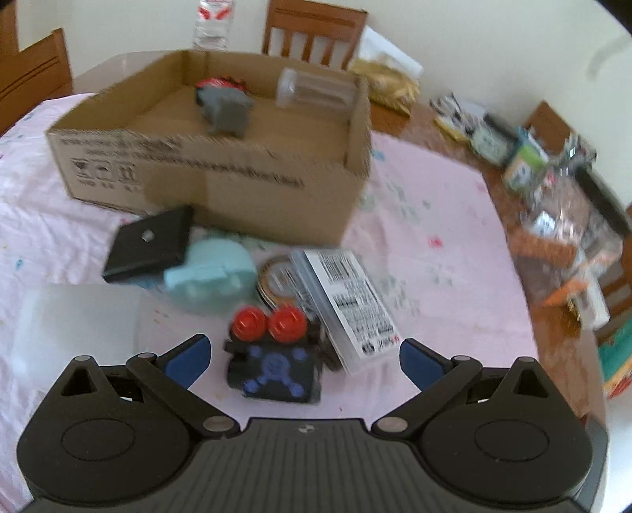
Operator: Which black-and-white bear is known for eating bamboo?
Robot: The giant panda
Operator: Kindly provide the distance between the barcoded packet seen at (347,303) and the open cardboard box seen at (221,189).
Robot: 4.2 in
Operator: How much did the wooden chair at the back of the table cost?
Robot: The photo can't tell us what the chair cost.
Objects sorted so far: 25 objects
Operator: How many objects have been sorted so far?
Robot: 25 objects
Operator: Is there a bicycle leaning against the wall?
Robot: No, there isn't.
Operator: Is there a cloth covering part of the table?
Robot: Yes, a pale cloth is spread over part of the table.
